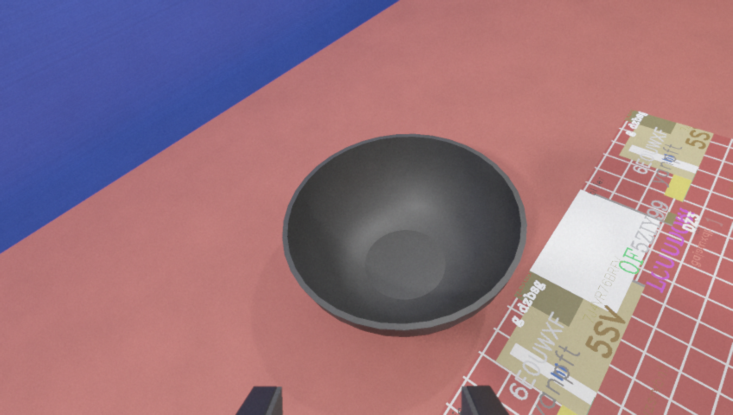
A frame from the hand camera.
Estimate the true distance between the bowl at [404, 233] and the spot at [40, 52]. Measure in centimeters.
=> about 32.2 cm
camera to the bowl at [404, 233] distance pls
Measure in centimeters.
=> about 29.1 cm
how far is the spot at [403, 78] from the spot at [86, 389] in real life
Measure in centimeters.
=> about 35.9 cm
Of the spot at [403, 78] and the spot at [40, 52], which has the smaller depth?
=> the spot at [40, 52]
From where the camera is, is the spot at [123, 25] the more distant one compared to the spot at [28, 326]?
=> yes
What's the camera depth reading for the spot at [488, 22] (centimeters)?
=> about 46.3 cm
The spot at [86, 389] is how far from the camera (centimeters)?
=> about 25.3 cm
